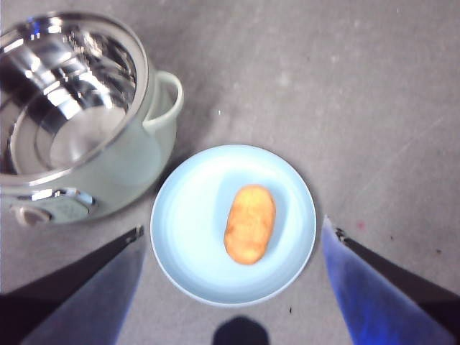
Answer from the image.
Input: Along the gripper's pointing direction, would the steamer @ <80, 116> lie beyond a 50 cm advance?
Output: nope
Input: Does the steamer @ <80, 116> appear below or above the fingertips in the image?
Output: above
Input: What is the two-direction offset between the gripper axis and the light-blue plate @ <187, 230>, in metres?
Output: 0.059 m to the left / 0.143 m down
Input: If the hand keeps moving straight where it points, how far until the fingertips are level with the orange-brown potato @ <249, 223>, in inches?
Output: roughly 7.5 in
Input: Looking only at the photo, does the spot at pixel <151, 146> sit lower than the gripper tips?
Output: nope
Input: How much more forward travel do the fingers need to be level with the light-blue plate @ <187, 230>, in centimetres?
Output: roughly 23.6 cm
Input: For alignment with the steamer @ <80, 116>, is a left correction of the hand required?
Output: yep
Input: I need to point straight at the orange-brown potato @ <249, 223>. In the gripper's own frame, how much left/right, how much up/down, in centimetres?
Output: 1.6 cm to the right / 10.7 cm down
